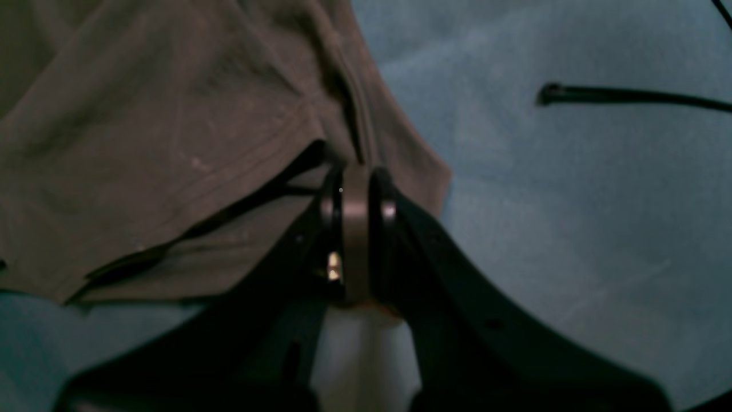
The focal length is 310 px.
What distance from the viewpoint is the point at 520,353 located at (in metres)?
0.050
